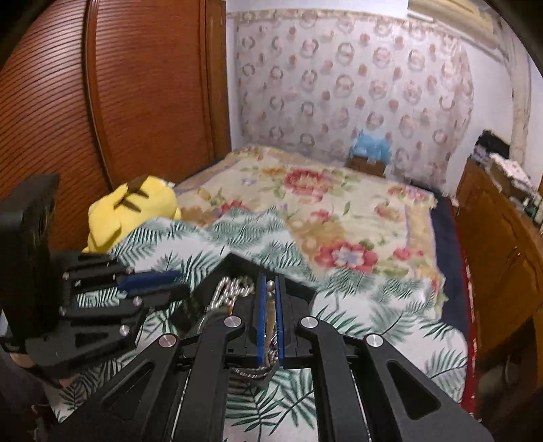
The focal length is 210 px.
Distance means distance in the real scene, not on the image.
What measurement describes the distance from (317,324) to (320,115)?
2.016 meters

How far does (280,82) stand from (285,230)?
5.555 ft

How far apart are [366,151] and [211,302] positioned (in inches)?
72.30

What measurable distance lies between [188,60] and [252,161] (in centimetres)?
75.5

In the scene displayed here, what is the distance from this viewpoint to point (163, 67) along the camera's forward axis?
70.0 cm

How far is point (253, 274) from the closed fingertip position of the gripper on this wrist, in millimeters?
156

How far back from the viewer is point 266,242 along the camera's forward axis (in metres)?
0.654

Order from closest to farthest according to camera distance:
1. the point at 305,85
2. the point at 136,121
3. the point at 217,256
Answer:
the point at 217,256 < the point at 136,121 < the point at 305,85

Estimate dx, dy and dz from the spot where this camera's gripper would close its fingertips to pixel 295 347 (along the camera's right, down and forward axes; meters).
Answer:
(0.008, 0.009, -0.059)

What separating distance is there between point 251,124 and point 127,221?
6.125 feet

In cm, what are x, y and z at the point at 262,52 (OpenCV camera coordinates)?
(-7.4, -170.5, 148.3)

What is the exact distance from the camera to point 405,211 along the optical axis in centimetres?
91.7

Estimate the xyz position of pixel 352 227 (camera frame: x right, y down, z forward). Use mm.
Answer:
(337, -8, 821)

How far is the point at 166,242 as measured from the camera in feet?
1.219

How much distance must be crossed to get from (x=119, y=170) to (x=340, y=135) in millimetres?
1792

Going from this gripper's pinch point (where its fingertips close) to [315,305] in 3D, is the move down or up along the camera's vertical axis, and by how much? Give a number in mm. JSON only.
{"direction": "down", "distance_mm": 68}

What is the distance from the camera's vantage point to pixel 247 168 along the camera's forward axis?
3.898 ft

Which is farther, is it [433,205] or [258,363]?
[433,205]

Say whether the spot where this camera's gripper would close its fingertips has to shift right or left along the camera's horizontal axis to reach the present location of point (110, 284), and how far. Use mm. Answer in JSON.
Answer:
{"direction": "left", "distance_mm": 137}

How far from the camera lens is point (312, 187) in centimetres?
106.4

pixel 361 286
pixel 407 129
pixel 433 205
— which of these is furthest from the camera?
pixel 407 129

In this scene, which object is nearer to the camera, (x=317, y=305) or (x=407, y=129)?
(x=317, y=305)

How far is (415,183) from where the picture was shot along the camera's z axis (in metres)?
1.598

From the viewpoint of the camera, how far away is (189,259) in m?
0.342

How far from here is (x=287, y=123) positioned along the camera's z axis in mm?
1890

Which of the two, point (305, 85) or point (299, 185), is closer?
point (299, 185)

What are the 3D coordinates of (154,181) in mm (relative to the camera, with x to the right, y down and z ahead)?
(-434, -181, 680)
